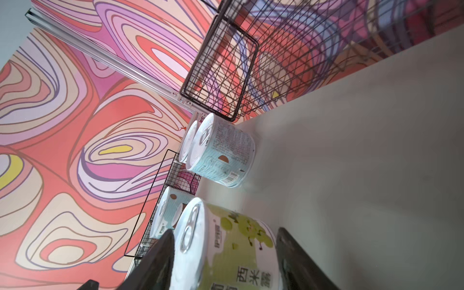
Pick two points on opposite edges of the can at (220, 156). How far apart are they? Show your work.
Real size ≈ 6.9 cm
Opposite edges: (210, 179), (234, 125)
Size in pixels = √((234 - 210)² + (179 - 125)²) = 59 px
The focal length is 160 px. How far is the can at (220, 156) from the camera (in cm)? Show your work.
Distance from the camera = focal length × real size / size in pixels = 160 × 6.9 / 59 = 18.7 cm
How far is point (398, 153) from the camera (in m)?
0.082
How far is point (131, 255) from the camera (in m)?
0.564
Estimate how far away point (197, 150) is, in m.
0.204
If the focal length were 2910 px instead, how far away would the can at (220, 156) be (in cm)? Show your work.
Distance from the camera = focal length × real size / size in pixels = 2910 × 6.9 / 59 = 340.3 cm
